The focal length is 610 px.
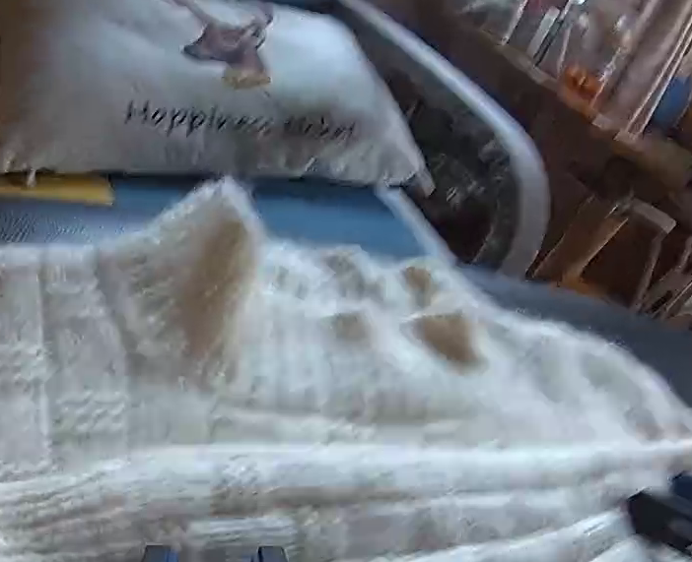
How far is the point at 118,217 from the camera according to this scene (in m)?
0.23

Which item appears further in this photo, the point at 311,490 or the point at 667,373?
the point at 667,373

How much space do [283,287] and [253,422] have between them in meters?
0.06

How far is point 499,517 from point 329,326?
0.08 metres

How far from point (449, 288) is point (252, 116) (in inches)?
18.01

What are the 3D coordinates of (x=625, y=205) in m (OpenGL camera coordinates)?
(0.583, 0.178, -1.166)

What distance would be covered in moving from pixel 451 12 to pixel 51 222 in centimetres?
120.9

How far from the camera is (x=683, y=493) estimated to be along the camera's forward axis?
8.73 inches

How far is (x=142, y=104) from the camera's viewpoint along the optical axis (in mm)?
571

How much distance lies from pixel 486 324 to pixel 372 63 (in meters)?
0.68

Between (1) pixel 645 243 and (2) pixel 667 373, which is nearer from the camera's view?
(2) pixel 667 373

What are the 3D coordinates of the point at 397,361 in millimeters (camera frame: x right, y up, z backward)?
(17, -26, -199)

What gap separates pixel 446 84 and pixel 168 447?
2.230 ft

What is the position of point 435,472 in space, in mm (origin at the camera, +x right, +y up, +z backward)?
(26, -53, -164)

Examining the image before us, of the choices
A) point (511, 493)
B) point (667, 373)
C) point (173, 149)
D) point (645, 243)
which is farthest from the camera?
point (645, 243)

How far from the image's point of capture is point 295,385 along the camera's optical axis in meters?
0.17

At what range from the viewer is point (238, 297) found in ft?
0.57

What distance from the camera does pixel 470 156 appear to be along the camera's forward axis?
69.4cm

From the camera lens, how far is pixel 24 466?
11.1 cm

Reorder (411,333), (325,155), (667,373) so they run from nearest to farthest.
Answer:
(411,333) < (667,373) < (325,155)

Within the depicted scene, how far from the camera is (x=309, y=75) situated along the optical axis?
2.295ft

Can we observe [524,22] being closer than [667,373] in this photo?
No

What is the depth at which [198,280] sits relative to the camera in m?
0.17
